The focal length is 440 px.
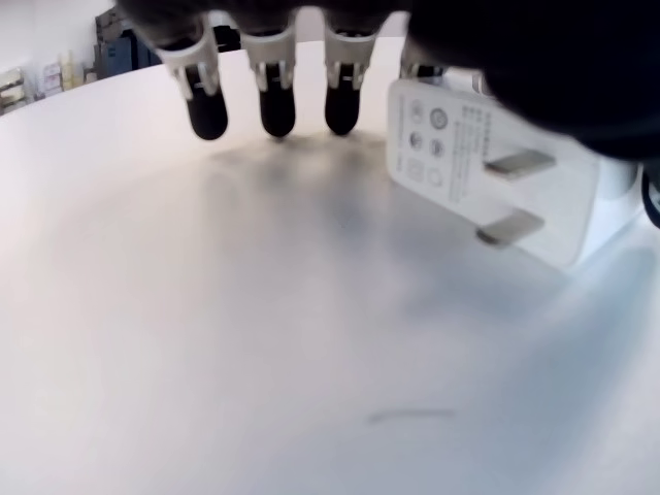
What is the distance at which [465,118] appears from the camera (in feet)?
0.318

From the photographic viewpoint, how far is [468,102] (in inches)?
3.71

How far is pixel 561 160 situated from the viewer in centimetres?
7.8

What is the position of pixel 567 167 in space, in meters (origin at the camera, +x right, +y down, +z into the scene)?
(0.050, -0.017, 0.077)

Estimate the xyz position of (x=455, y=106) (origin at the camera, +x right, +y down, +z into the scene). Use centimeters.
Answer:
(3.1, -3.5, 9.8)

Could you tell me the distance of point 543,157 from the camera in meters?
0.080

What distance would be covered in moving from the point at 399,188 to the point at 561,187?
5.3 centimetres

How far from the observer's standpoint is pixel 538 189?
8.5 cm

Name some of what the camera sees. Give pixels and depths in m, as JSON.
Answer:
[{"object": "charger", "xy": [496, 187], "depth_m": 0.095}]

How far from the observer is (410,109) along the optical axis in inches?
4.37

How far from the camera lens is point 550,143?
0.079m

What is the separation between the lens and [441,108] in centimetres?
10.2
